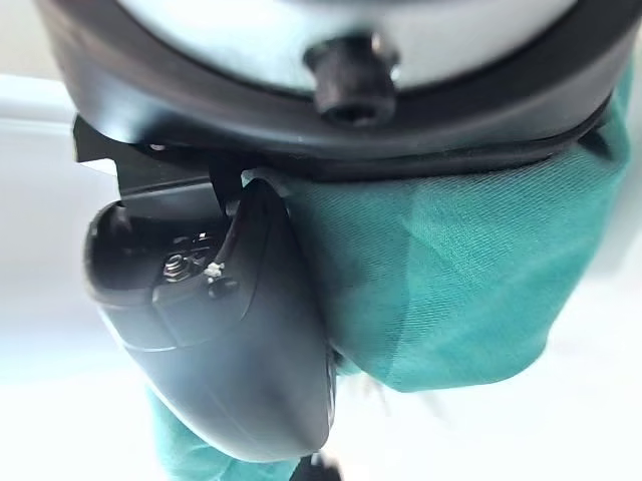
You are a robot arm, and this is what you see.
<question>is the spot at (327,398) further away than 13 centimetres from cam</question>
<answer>No</answer>
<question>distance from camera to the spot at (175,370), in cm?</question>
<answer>6.0 centimetres or so.</answer>
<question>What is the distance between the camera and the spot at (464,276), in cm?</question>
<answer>Around 7.9 centimetres.</answer>
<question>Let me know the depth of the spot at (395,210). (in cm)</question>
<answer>It's about 7.3 centimetres away.</answer>
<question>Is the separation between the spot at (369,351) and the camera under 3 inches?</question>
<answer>No</answer>
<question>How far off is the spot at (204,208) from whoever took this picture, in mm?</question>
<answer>Maybe 62 millimetres.</answer>
